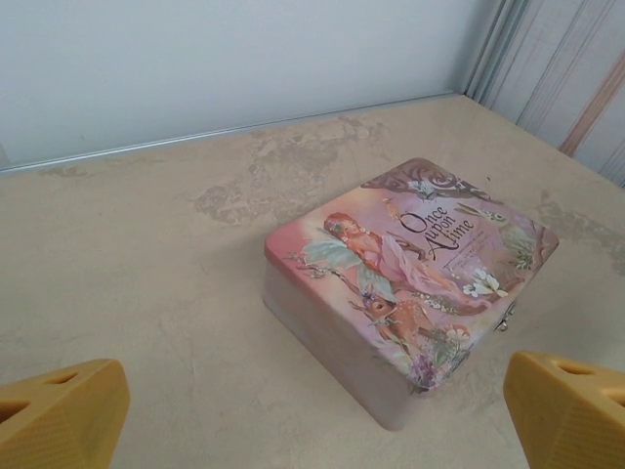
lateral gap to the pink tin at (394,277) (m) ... right 0.068
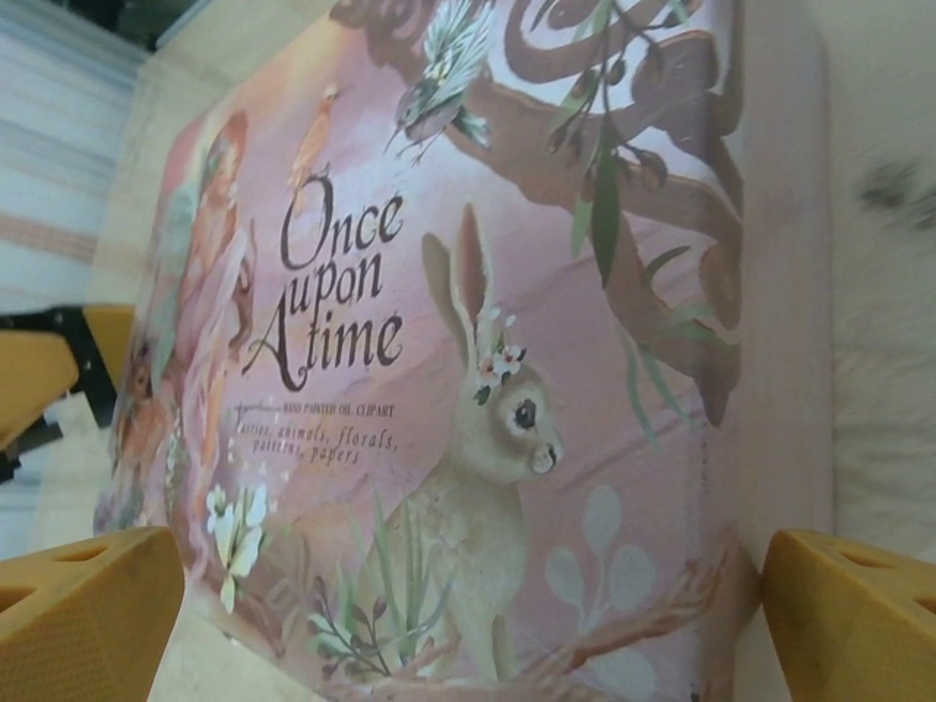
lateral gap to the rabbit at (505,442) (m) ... right 0.006
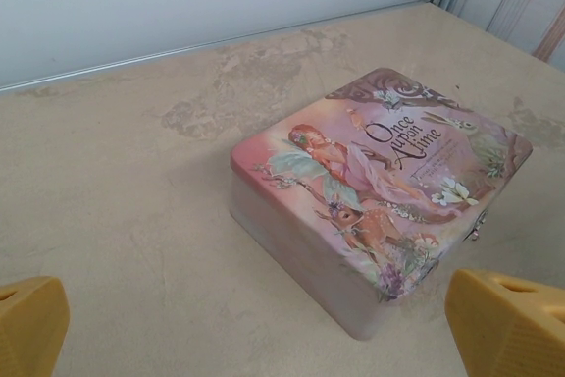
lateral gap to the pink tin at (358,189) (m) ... right 0.088
